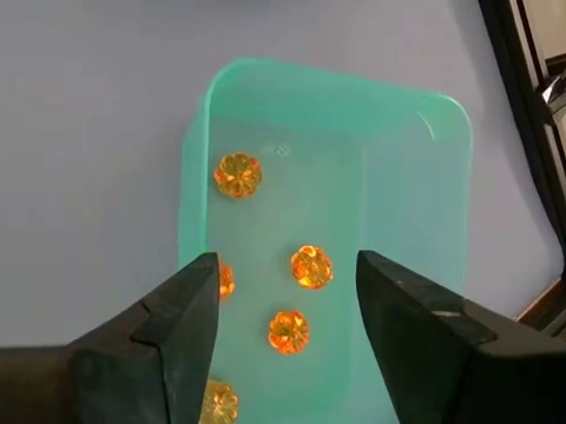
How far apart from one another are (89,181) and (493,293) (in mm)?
276

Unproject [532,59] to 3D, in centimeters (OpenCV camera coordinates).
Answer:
(17.0, -10.4, 27.4)

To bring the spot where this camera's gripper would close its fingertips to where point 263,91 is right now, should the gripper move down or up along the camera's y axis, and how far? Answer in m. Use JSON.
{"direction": "up", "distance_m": 0.069}

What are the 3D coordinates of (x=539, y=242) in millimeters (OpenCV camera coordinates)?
(195, 23, 308)

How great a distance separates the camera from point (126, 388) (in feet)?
0.150

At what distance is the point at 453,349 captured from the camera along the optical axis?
0.215ft

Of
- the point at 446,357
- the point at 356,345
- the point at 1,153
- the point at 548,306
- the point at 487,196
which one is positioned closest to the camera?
the point at 446,357

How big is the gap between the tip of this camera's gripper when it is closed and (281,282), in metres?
0.100

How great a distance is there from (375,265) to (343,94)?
9.3 cm

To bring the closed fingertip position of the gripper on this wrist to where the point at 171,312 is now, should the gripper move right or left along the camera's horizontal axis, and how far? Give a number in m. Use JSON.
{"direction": "left", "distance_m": 0.022}

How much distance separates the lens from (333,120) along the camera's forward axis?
202mm

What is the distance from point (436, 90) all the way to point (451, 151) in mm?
92

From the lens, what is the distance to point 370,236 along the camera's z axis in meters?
0.231

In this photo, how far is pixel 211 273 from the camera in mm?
90

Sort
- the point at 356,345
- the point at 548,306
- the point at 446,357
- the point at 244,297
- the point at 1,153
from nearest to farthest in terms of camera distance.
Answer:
the point at 446,357 < the point at 1,153 < the point at 244,297 < the point at 356,345 < the point at 548,306

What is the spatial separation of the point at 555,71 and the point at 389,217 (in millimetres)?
177

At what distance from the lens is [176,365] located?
65 millimetres

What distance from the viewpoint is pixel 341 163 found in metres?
0.224

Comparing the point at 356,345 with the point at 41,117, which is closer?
the point at 41,117

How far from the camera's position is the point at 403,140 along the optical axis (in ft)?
0.675

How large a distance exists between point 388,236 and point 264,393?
0.362ft

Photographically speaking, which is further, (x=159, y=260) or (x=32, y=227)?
(x=159, y=260)

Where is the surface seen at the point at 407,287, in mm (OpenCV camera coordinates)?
(26, 16, 82)

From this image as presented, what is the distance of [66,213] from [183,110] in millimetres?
72

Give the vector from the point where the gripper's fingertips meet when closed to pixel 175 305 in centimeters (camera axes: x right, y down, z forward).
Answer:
(-2.2, -0.1, -3.8)

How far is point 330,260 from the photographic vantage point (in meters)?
0.221

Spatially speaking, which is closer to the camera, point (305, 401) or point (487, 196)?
point (305, 401)
